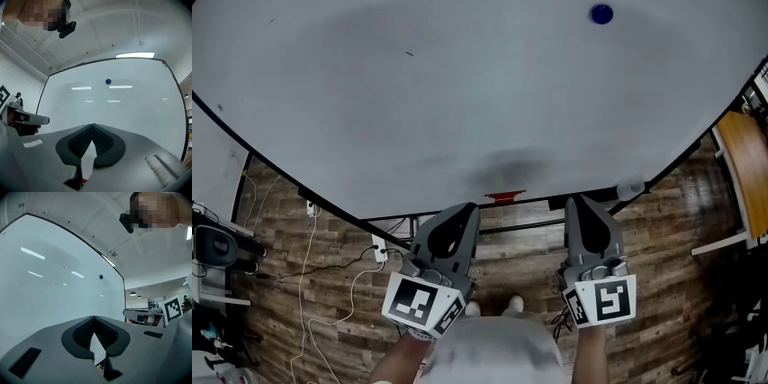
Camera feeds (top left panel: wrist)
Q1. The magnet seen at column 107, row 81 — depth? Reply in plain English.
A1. 30.5cm.

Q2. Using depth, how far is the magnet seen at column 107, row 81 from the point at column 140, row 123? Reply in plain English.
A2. ~26.1cm

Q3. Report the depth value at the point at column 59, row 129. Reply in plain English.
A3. It's 26.9cm away.

